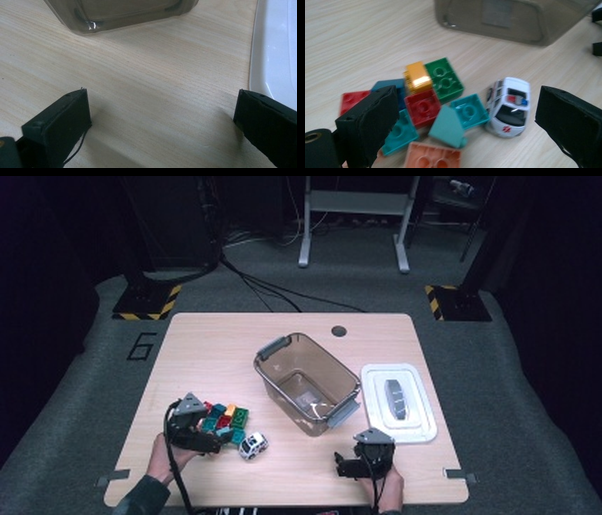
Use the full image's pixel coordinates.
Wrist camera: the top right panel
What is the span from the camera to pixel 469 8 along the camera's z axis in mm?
203

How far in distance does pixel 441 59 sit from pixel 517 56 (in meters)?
0.123

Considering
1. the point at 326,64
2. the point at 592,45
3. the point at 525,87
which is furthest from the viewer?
the point at 592,45

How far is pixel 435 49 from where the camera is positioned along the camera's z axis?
223 mm

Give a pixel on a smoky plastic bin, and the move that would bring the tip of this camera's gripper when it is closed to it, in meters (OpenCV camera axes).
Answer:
(511, 18), offset (0.068, -0.096, 0.091)

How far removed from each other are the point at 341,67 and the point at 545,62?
0.289 m

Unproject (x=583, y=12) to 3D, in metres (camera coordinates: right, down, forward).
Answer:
(0.157, -0.086, 0.183)

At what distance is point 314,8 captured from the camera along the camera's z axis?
23.7cm

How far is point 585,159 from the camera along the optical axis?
61 mm

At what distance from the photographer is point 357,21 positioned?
0.233 meters

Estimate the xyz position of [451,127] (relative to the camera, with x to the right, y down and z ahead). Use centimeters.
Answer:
(-0.2, 4.0, 14.2)

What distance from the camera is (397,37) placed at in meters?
0.226

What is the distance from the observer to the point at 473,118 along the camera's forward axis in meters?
0.162

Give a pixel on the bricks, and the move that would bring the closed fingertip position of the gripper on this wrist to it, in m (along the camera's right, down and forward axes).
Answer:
(425,105), offset (-0.039, 0.015, 0.047)

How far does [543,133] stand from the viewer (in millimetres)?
180

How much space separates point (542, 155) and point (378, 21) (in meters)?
0.289

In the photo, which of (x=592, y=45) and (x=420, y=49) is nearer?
(x=420, y=49)

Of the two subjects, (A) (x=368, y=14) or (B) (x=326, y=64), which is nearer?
(B) (x=326, y=64)

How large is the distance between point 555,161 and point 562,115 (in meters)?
0.133

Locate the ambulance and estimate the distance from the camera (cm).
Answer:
[509,106], 15.0 cm
